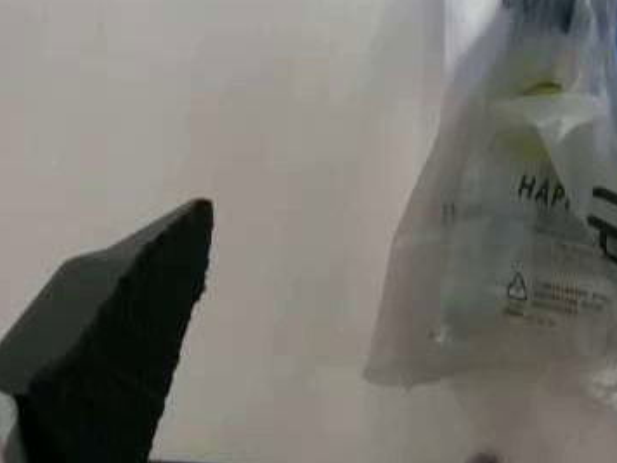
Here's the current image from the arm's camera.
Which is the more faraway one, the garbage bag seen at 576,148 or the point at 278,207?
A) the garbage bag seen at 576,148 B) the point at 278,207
B
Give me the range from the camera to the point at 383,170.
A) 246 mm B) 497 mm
B
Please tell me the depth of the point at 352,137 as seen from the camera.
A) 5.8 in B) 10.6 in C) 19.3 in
C
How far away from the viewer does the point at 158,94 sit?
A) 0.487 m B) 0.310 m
A
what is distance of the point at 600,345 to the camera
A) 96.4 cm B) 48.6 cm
B
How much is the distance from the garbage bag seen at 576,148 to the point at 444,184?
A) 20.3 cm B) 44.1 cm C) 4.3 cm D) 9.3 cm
D
